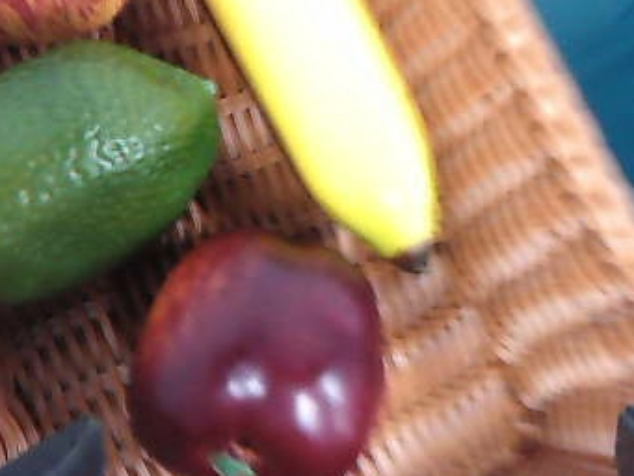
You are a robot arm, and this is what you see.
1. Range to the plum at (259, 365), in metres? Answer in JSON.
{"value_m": 0.191}
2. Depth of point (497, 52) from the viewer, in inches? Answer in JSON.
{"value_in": 8.8}
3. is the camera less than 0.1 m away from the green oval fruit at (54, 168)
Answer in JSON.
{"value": false}
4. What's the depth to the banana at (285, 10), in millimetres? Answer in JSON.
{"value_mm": 228}
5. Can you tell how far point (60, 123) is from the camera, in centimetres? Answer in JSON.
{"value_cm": 20.2}
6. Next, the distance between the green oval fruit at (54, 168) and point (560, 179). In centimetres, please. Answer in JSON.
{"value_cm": 12.5}
